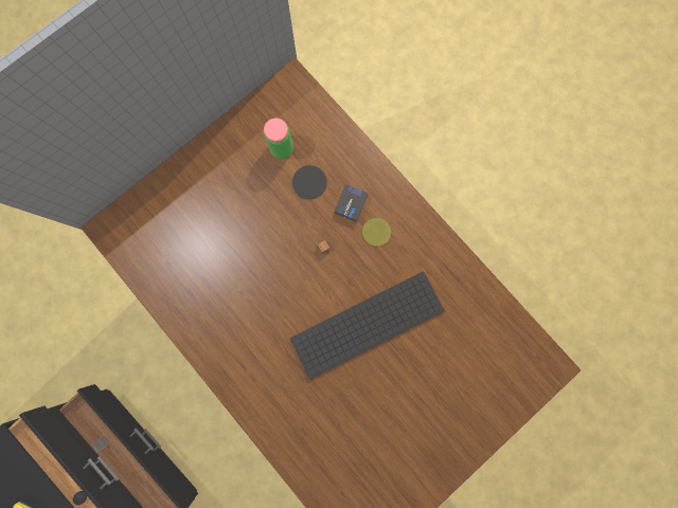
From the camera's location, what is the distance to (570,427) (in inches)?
82.72

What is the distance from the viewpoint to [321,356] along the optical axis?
1244 mm

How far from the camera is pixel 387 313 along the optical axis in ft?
4.139

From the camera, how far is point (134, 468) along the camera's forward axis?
1.801 metres

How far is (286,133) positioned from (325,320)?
21.07 inches

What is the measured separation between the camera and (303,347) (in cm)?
124.7

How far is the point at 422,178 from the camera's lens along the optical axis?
2.260 m

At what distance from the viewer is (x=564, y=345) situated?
7.061ft

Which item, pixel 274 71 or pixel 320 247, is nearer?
pixel 320 247

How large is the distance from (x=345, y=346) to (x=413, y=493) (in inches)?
17.45

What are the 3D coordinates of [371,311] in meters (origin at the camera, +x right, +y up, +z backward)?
(0.093, -0.166, -1.262)

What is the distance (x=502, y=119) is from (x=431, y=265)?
1383 millimetres

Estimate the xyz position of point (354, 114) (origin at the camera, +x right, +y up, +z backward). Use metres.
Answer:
(0.081, 0.732, -2.303)

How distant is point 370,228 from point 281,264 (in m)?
0.285

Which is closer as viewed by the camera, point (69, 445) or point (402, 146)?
point (69, 445)

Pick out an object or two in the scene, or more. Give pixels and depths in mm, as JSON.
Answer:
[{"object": "jar", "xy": [278, 138], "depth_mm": 1202}, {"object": "coaster", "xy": [376, 232], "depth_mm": 1306}, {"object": "box", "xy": [351, 203], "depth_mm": 1293}, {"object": "keyboard", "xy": [367, 325], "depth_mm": 1257}]

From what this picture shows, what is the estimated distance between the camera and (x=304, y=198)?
1.322 m

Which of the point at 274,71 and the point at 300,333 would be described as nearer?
the point at 300,333
